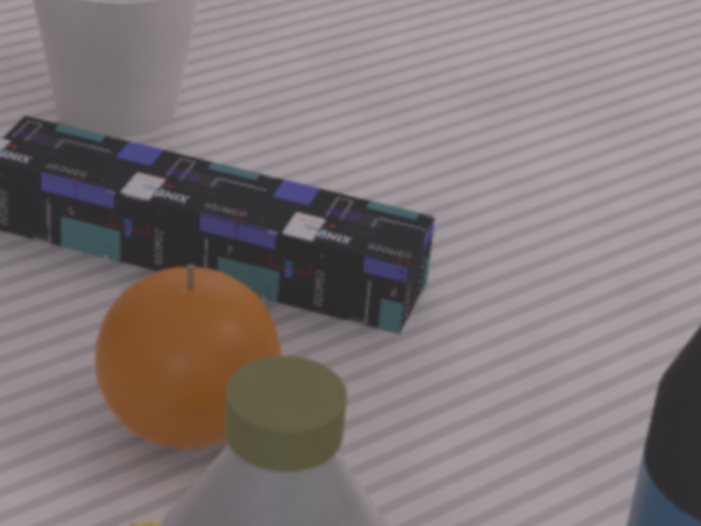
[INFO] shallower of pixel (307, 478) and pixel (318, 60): Pixel (307, 478).
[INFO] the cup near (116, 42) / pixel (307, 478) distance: 435 mm.
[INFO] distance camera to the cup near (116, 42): 835 mm.
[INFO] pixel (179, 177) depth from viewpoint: 781 mm.
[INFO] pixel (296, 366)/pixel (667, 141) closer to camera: Pixel (296, 366).
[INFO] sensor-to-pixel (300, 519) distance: 442 mm.
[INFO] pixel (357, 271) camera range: 748 mm.
